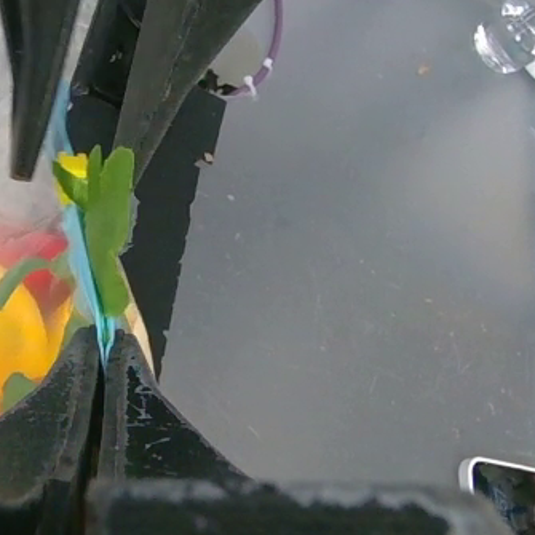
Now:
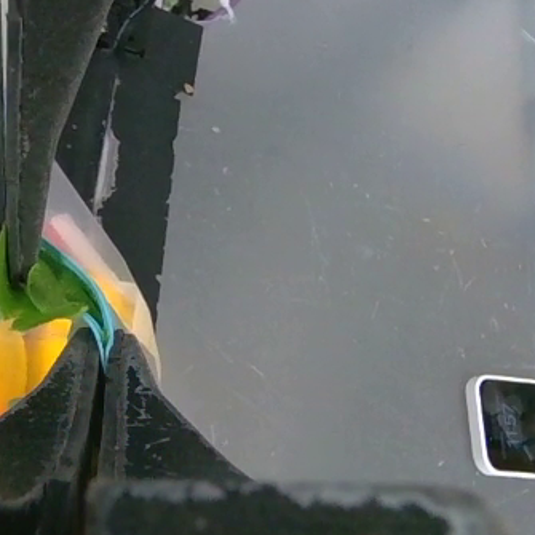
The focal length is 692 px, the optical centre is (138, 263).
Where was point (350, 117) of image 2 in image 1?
[360, 196]
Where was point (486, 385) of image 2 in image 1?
[479, 468]
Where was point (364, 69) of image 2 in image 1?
[377, 153]
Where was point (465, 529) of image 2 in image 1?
on the gripper
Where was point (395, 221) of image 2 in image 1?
[398, 299]
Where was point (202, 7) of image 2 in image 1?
[227, 82]
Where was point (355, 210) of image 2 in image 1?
[359, 285]
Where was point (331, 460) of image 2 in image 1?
hidden
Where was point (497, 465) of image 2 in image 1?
out of view
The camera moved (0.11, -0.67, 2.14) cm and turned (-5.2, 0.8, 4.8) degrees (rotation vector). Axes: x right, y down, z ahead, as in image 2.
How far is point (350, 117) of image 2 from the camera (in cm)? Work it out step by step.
Match in image 1: (360, 196)
Lens distortion: small
With the camera's turn undone = (360, 196) rotated by (5.2, -0.8, -4.8) degrees = (343, 114)
Parallax in x = 343 − 350 = -7 px, too small to triangulate
Depth ≈ 57.7 cm
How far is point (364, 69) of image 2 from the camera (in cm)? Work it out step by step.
Match in image 1: (377, 153)
Lens distortion: small
With the camera's turn undone = (377, 153) rotated by (5.2, -0.8, -4.8) degrees = (358, 69)
Parallax in x = 358 − 364 = -6 px, too small to triangulate
Depth ≈ 60.0 cm
